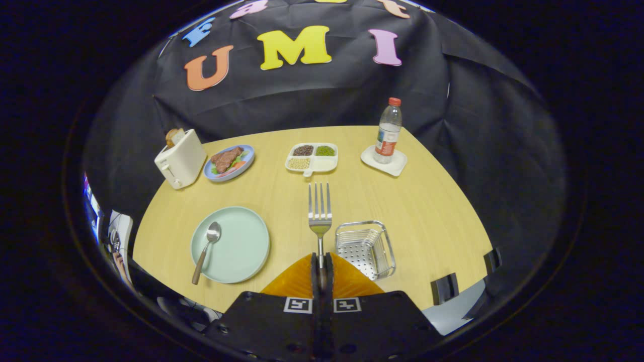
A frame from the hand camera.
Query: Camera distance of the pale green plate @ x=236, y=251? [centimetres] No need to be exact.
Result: Approximately 27 centimetres.
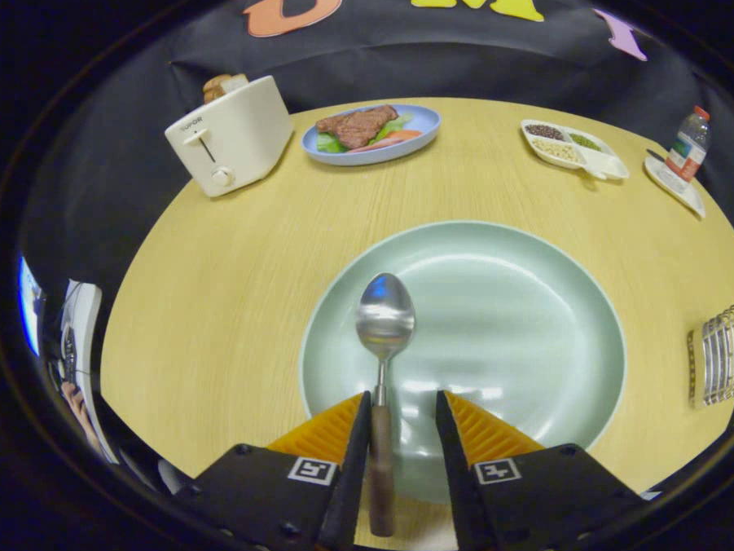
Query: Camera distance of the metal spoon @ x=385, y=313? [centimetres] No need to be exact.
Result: Approximately 16 centimetres.
